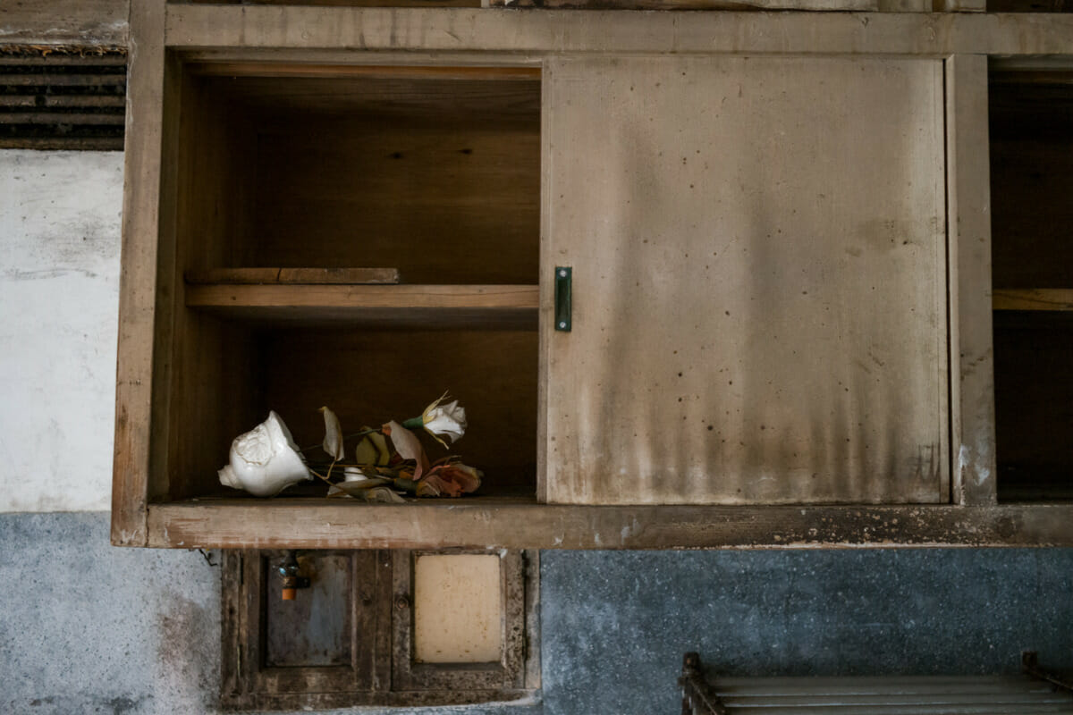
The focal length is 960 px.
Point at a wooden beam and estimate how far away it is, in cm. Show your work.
Location: (969, 280)
Opposite edges: (966, 58), (975, 501)
Size in pixels = √((975 - 966)² + (501 - 58)²) = 443 px
Real size ≈ 52.5 cm
Distance from the camera = focal length × real size / size in pixels = 960 × 52.5 / 443 = 113.8 cm
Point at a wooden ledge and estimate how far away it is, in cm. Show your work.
Location: (375, 306)
Opposite edges: (186, 299), (536, 306)
Size in pixels = √((536 - 186)² + (306 - 299)²) = 350 px
Real size ≈ 42.4 cm
Distance from the camera = focal length × real size / size in pixels = 960 × 42.4 / 350 = 116.3 cm
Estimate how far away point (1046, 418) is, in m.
1.491
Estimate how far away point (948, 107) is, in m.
1.152
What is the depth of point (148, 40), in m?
1.141
